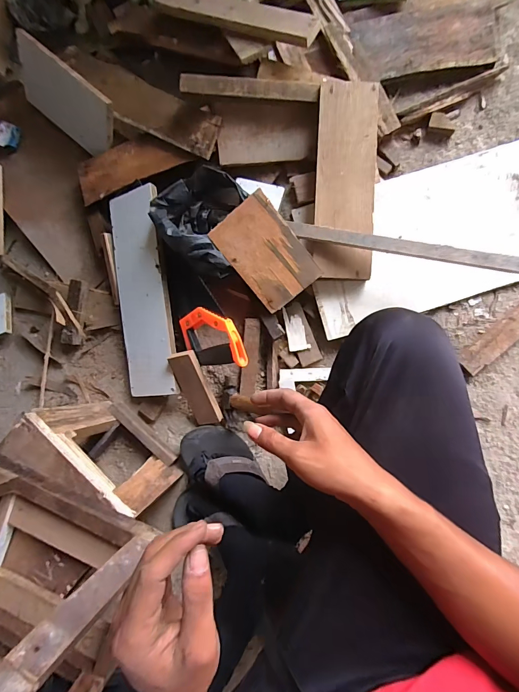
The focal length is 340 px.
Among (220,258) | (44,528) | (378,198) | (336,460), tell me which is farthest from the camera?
(378,198)

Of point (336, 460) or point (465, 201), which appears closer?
point (336, 460)

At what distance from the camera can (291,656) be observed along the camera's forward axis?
0.34 m

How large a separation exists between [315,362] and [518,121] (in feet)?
1.99

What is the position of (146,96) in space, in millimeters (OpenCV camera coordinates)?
(-228, -503, 686)

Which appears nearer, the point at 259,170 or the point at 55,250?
the point at 259,170

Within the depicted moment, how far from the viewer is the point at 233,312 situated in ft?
2.25

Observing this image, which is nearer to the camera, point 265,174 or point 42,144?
point 265,174

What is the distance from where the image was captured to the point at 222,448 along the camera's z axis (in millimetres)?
658

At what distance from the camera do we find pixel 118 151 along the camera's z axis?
71.8cm

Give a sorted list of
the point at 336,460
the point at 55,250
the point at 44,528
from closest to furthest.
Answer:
1. the point at 336,460
2. the point at 44,528
3. the point at 55,250

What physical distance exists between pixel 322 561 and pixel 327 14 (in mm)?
924

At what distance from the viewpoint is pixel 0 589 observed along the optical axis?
0.48 m

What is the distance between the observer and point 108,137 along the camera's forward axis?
2.353 feet

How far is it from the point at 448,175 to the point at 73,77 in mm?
765

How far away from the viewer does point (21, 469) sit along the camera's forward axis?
487 millimetres

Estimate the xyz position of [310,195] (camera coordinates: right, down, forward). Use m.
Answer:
(0.100, -0.296, 0.667)

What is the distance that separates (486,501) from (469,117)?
71.3 cm

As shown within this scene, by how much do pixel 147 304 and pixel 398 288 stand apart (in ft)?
1.60

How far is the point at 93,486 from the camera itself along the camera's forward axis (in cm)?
48.3

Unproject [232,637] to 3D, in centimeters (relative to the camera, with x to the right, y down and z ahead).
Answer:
(-4.0, 42.2, 49.2)

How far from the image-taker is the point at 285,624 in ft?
1.21

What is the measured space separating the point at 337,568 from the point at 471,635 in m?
0.12
